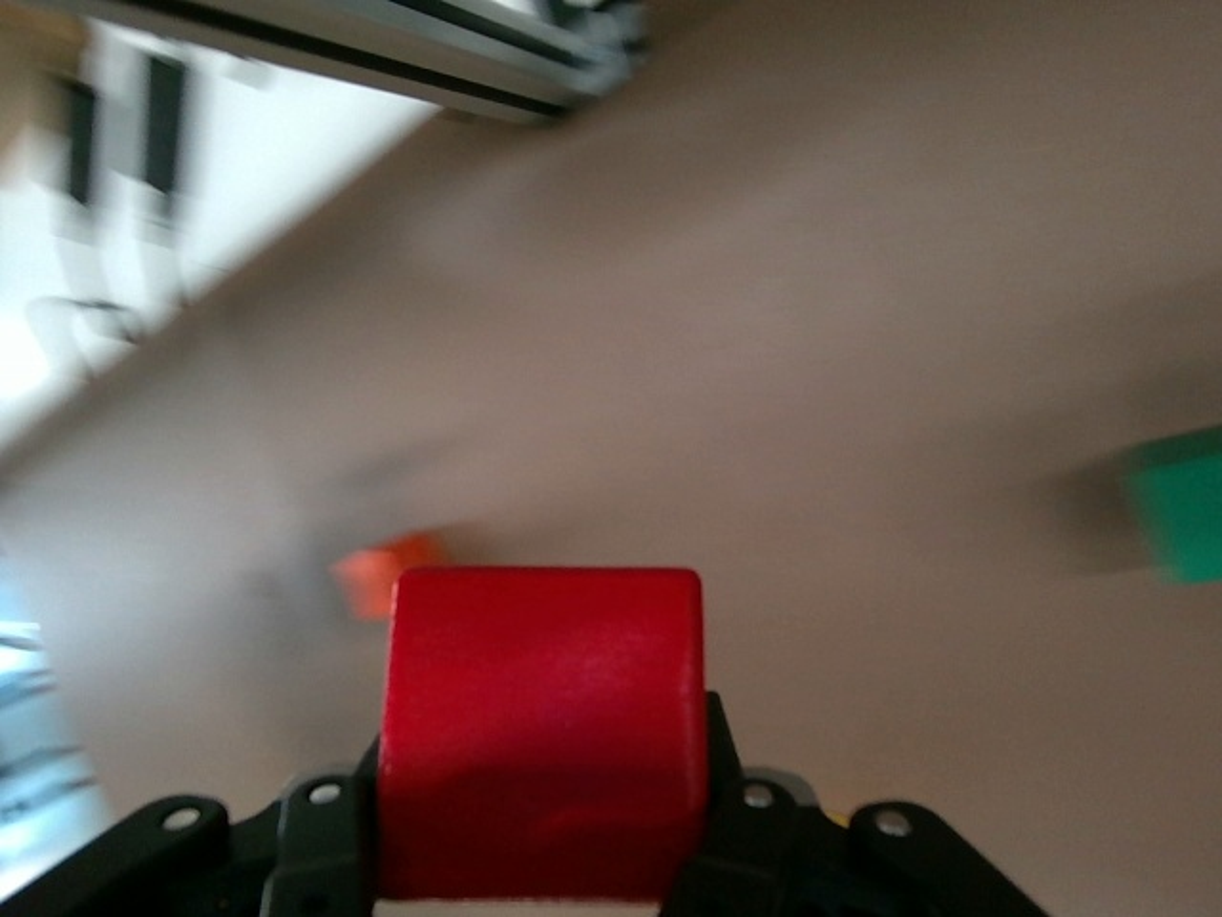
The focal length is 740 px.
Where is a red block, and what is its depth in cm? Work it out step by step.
Location: (545, 763)
Edge pixels: (382, 733), (705, 733)
Span in pixels = 705 - 382 = 323 px
Physical span ≈ 5.1 cm
Distance from the camera = focal length × physical span / span in pixels = 740 × 5.1 / 323 = 11.7 cm
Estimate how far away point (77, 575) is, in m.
0.920
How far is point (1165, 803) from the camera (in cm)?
35.1
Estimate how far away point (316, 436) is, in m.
0.616
